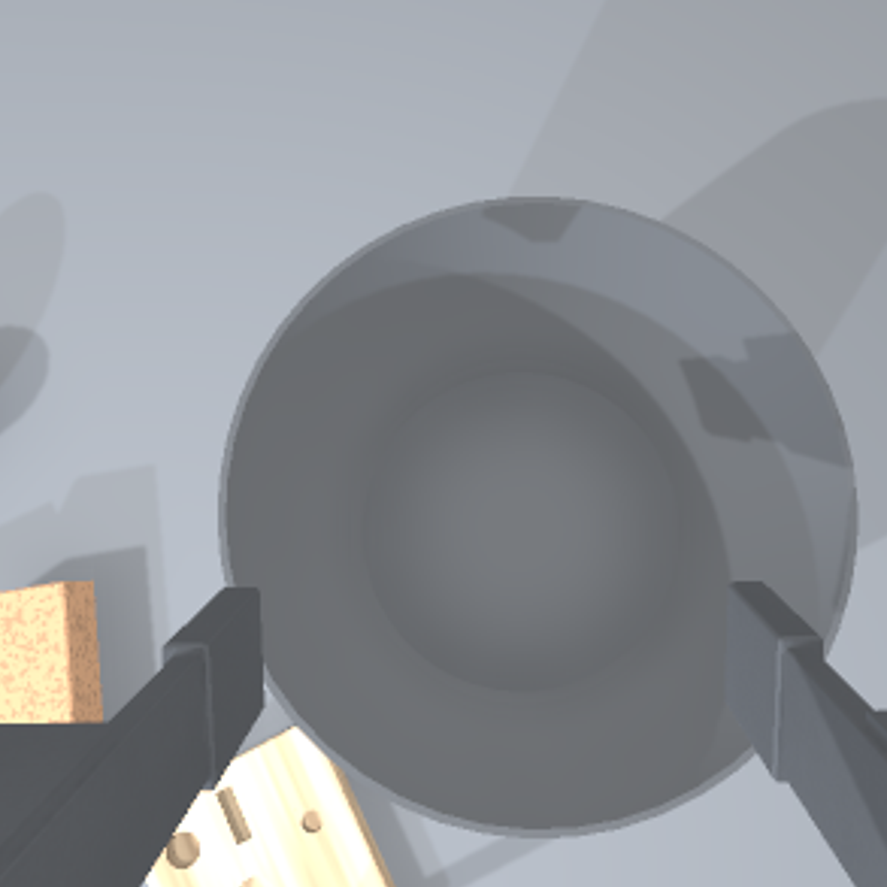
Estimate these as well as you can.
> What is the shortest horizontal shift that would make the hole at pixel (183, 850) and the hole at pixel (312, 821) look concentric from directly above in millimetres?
43
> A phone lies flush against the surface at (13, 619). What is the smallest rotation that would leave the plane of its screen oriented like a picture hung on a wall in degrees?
90
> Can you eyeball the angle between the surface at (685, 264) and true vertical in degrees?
3
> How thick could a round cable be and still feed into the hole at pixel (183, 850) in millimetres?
12
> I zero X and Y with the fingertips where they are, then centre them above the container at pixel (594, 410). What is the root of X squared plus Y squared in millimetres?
32
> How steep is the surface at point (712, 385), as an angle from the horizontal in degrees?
86
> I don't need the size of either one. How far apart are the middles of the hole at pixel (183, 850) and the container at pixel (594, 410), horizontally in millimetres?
157
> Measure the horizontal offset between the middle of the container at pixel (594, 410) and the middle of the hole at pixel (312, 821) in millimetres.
122
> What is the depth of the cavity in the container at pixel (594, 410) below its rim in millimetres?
122
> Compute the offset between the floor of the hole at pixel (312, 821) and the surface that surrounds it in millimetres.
4
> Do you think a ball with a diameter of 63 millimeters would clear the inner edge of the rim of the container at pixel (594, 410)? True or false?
True
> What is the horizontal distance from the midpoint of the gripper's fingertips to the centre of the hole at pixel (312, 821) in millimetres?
93
